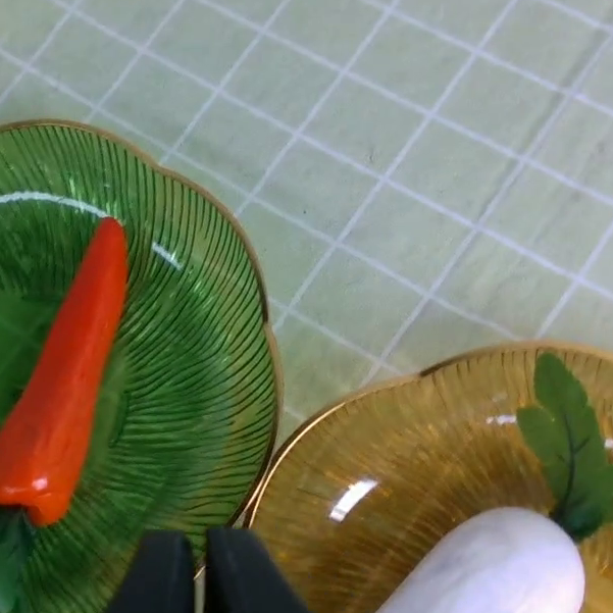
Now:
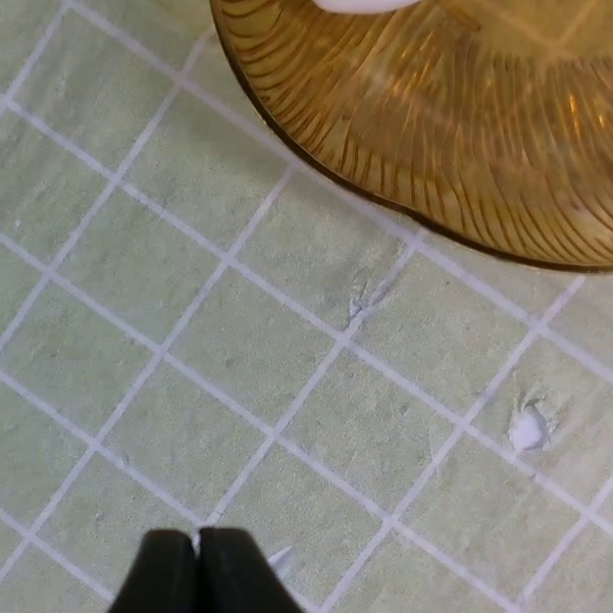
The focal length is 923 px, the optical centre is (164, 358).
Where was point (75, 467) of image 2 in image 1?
out of view
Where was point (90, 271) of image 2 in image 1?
out of view
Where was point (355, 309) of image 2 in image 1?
out of view
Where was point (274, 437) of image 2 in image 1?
out of view
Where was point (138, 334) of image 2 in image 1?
out of view
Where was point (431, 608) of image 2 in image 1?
out of view
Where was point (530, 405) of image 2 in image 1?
out of view
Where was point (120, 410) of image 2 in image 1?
out of view
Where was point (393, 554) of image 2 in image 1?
out of view
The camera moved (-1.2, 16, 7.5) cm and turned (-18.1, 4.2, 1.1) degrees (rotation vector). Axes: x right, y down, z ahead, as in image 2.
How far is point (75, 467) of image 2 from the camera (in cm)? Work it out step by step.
Same point in image 1: out of view, so can't triangulate
Depth ≈ 32.4 cm
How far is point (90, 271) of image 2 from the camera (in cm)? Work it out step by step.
Same point in image 1: out of view, so can't triangulate
Depth ≈ 32.2 cm
